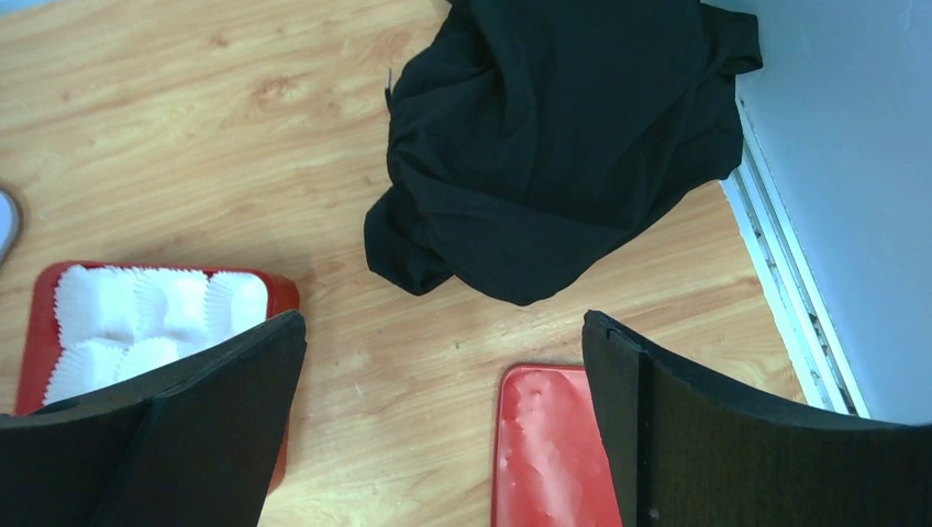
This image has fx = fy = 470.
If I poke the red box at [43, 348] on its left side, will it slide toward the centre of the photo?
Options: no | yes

yes

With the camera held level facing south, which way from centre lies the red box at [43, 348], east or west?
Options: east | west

east

